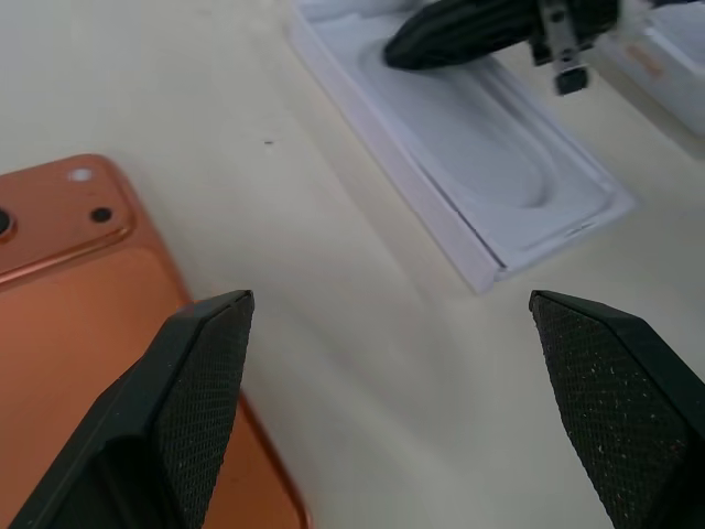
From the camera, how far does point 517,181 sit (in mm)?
226

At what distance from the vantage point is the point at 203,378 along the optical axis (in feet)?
0.233

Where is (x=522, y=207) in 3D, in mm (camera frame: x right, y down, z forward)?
(85, -29, 216)

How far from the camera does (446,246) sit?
0.208 metres

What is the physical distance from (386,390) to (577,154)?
0.171m

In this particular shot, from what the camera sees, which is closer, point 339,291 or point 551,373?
point 551,373

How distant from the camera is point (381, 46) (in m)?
0.253

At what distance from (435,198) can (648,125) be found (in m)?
0.203

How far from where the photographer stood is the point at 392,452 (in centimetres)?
16.0

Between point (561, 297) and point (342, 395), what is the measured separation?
0.098m

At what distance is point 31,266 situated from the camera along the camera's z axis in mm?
159

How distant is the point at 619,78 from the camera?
12.22 inches

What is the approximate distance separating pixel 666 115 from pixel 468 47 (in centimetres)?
17.3

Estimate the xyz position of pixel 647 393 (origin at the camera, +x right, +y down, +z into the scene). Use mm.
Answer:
(44, 19, 64)

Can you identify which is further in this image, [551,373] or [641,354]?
[551,373]

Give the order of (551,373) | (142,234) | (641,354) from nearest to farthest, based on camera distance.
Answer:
(641,354)
(551,373)
(142,234)

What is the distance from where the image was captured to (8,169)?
190 millimetres

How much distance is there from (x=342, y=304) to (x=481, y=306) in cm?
6.5

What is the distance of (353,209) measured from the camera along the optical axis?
21.2cm

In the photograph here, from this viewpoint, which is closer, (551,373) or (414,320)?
(551,373)

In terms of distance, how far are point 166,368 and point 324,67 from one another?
0.709 feet

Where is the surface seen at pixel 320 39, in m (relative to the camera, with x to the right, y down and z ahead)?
(-0.019, -0.130, 0.246)

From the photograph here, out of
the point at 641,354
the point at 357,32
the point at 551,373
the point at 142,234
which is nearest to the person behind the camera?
the point at 641,354
